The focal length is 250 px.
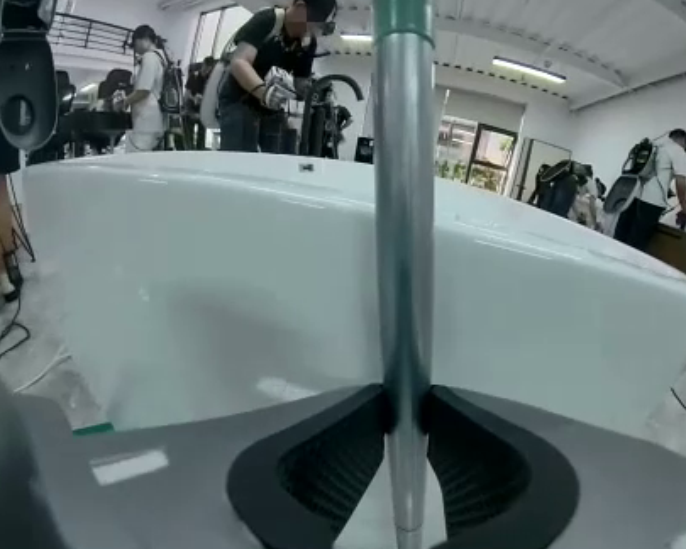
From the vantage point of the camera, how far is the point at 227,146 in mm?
1303

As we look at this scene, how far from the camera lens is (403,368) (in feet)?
0.267

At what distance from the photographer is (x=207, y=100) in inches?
49.13

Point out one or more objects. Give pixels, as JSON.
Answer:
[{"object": "tub", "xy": [226, 283]}, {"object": "handle", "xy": [398, 180]}]

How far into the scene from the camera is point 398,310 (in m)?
0.077

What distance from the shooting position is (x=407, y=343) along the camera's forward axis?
3.11 inches

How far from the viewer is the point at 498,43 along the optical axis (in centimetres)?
234.5

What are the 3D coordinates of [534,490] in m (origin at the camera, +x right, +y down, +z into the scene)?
(0.044, 0.055, 0.040)

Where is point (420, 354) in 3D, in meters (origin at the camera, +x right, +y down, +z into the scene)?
(0.025, 0.027, 0.080)

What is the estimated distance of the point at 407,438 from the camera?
8.8 centimetres

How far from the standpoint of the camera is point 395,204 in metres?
0.071
